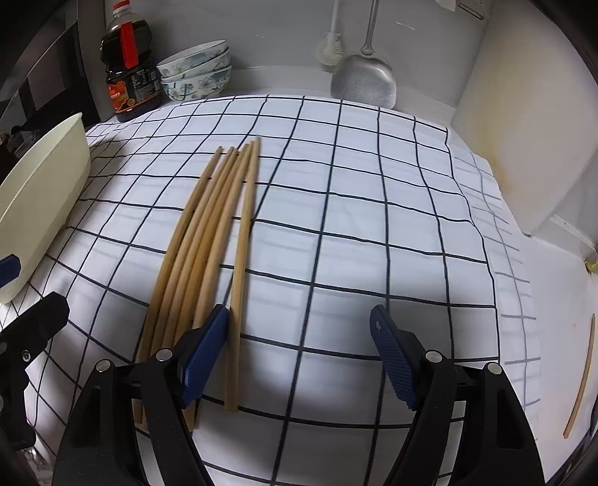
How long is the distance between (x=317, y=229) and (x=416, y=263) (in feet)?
0.241

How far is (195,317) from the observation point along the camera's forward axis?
11.7 centimetres

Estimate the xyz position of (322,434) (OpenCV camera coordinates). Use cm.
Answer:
(1.1, 8.9, 8.9)

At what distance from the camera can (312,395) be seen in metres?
0.101

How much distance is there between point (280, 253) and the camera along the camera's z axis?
145 millimetres

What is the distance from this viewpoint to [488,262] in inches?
5.63

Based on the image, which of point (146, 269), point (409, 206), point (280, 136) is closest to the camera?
point (146, 269)

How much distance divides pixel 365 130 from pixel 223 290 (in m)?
0.225

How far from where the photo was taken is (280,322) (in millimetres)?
122

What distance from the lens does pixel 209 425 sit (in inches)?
3.41

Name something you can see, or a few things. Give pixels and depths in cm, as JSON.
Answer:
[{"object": "checked cloth", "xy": [355, 209], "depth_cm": 16.7}]

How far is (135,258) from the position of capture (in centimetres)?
13.6

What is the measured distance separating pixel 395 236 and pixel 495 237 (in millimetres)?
124

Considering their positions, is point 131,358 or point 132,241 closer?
point 131,358

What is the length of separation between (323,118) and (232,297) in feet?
0.729

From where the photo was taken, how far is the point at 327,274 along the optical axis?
139mm

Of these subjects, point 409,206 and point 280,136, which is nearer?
point 409,206

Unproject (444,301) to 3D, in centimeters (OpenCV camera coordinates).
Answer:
(9.6, 3.1, 13.0)
